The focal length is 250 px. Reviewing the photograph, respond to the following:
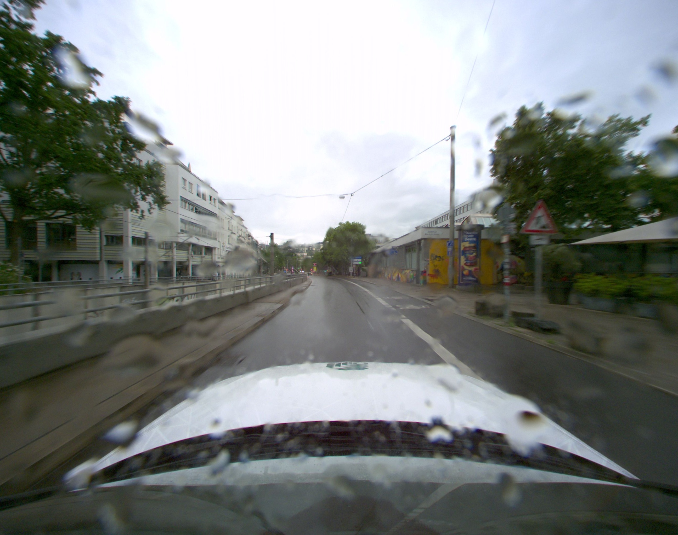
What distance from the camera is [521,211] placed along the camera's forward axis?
15.7 metres

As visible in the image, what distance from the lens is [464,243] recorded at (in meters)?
16.0

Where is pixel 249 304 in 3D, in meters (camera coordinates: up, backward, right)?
(-1.53, -10.29, -3.82)

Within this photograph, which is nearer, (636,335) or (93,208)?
(636,335)

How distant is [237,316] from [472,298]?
10504 mm

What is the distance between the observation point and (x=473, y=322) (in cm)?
686

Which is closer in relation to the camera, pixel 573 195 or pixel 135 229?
pixel 573 195

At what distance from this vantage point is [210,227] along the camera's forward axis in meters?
48.7

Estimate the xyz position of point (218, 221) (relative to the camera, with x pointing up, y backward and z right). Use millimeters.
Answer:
(9468, -55188, -27162)

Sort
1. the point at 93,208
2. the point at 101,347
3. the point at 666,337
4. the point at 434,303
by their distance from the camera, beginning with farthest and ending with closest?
the point at 93,208
the point at 434,303
the point at 666,337
the point at 101,347

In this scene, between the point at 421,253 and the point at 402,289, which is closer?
the point at 402,289

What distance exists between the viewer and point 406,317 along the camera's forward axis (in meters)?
7.83

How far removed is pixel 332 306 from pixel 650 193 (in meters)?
17.3

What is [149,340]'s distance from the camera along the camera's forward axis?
16.8 feet

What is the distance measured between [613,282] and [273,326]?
10.5m

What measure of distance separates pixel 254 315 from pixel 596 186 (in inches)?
709

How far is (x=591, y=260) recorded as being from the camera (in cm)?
2014

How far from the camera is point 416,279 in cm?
2226

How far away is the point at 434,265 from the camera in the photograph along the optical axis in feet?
66.3

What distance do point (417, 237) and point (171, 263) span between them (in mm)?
35238

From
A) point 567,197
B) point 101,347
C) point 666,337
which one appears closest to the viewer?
point 101,347

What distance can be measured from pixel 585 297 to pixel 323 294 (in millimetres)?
11939

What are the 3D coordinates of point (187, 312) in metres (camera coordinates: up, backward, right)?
(-1.15, -6.33, -3.90)
